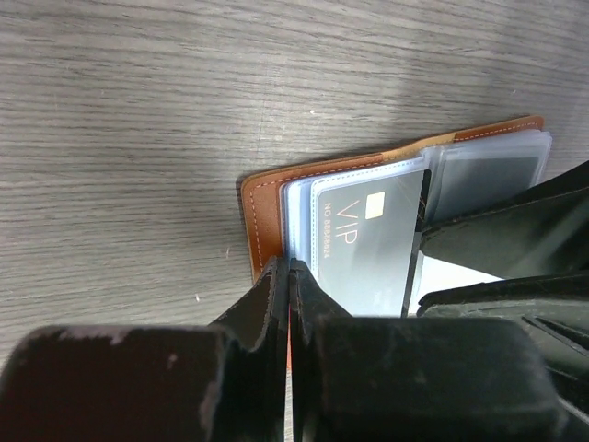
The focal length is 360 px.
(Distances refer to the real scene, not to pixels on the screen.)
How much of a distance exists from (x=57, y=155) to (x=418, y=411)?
114mm

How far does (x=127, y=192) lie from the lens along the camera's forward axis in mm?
116

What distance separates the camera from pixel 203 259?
139 mm

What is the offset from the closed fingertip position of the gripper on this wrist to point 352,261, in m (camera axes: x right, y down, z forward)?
(0.028, -0.001, 0.007)

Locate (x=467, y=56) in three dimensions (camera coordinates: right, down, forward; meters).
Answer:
(0.072, -0.069, 0.148)

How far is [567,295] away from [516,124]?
0.316ft

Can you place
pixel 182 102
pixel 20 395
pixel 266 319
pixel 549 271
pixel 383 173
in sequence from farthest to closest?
pixel 549 271 → pixel 383 173 → pixel 182 102 → pixel 266 319 → pixel 20 395

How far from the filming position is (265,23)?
0.111 meters

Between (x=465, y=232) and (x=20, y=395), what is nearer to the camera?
(x=20, y=395)

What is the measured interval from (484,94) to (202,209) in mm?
134

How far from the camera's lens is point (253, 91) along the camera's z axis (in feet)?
0.390

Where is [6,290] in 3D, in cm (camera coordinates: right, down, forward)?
(-9.2, 2.2, 11.4)

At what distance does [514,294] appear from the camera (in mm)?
121

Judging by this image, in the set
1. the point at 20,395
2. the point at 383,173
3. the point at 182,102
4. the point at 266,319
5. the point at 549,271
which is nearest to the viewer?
the point at 20,395

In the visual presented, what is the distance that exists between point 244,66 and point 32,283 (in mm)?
98

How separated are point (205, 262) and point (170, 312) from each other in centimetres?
2.5

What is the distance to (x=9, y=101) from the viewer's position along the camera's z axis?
0.094 metres

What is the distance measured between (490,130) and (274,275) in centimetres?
12.7

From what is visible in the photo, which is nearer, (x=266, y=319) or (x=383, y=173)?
(x=266, y=319)

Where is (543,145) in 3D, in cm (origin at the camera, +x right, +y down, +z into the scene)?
(11.5, -3.6, 16.6)

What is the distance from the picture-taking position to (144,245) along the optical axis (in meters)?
0.126

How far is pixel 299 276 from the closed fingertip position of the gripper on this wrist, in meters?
0.033

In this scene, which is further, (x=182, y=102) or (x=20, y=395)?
(x=182, y=102)

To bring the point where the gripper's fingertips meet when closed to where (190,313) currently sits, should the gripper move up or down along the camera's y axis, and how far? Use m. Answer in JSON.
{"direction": "down", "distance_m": 0.019}

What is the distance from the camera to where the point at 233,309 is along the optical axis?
9.0 centimetres

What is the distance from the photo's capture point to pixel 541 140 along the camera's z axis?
6.52 inches

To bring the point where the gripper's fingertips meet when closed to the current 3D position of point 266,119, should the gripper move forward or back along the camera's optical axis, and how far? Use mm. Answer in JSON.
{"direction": "back", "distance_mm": 24}
